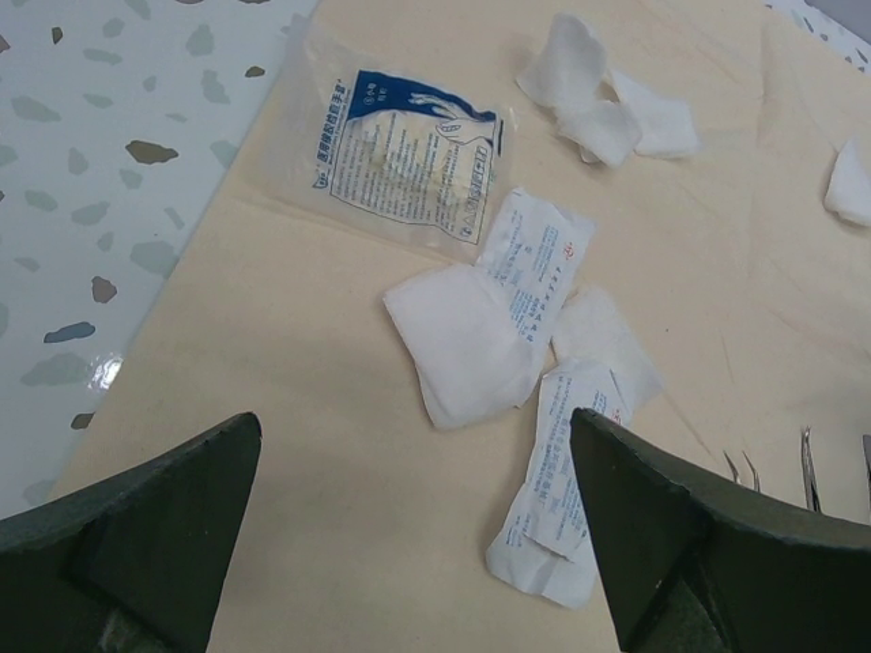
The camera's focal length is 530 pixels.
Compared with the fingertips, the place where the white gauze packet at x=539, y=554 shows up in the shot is lower.
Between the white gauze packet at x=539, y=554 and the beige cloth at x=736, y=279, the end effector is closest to the white gauze packet.
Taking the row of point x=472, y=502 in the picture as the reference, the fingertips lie above it.
